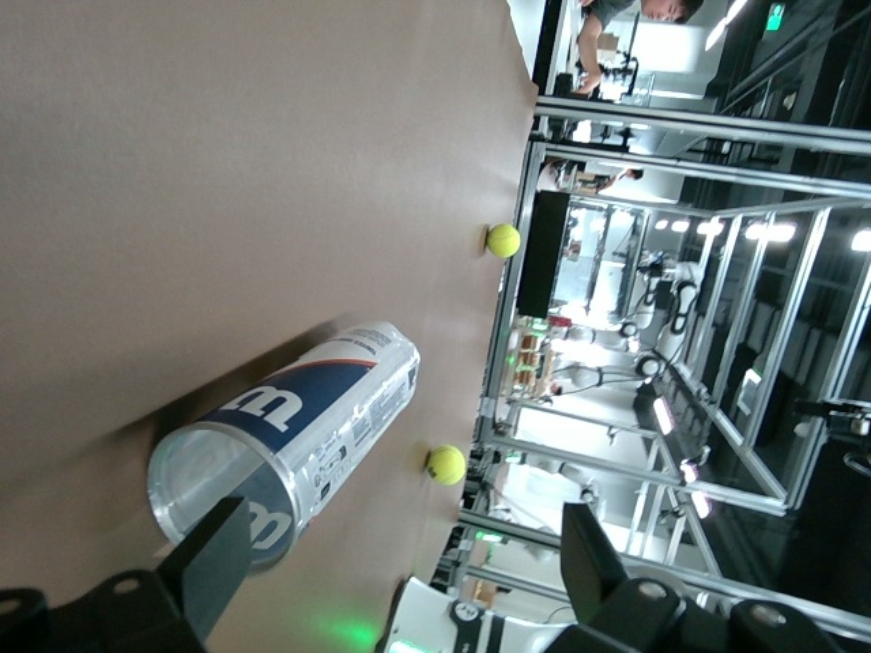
1. Tell me how much farther the gripper must advance to line up with the can seen at [282, 445]. Measure in inches. Leave out the unit.
2.8
2. How far should the hand move laterally to line up with the can seen at [282, 445]? Measure in inches. Leave out the unit. Use signs: + is right.
-2.3
